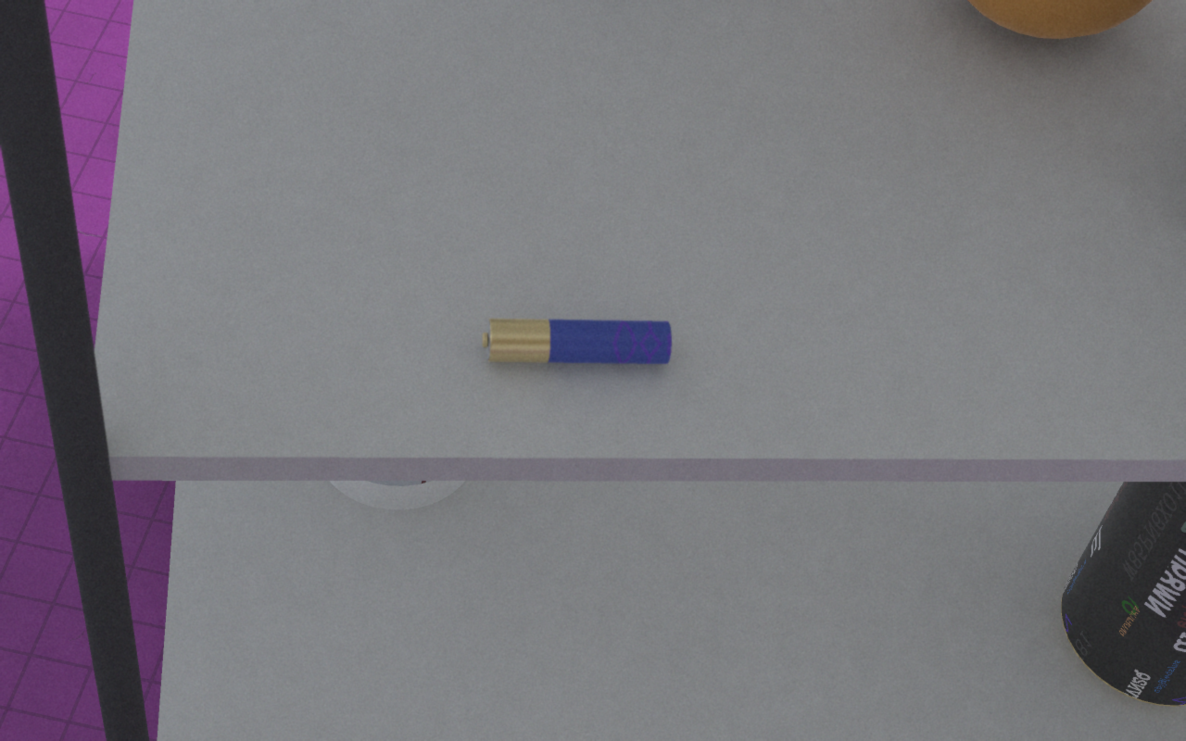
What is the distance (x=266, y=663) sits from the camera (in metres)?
0.635

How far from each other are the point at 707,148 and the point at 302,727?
247 mm

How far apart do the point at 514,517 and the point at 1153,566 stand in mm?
224

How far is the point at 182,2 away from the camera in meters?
0.521

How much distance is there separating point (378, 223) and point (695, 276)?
0.082m

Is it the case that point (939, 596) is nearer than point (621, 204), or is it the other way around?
point (621, 204)

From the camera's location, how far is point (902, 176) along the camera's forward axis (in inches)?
20.06

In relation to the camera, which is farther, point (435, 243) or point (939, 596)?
point (939, 596)

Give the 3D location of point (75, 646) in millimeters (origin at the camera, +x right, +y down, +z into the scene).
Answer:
(-177, 95, 641)

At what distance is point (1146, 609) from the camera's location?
2.061 ft

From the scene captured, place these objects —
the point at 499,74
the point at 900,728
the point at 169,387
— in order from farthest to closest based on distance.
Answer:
the point at 900,728, the point at 499,74, the point at 169,387

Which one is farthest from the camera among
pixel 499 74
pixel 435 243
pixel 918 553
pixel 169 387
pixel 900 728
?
pixel 918 553

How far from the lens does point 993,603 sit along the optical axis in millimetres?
685

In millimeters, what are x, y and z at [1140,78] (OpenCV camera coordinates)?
(160, -86, 548)

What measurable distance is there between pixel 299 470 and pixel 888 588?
0.313m

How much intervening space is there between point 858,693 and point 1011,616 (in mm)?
70

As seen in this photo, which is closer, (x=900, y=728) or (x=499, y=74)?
(x=499, y=74)

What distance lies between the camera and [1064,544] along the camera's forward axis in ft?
2.316

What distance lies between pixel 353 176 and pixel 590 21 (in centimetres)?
9.3

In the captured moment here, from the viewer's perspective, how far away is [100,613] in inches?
18.14

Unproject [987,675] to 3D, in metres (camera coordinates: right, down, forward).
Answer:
(0.140, 0.108, 0.665)

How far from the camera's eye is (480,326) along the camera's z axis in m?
0.458

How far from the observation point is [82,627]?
0.646 metres
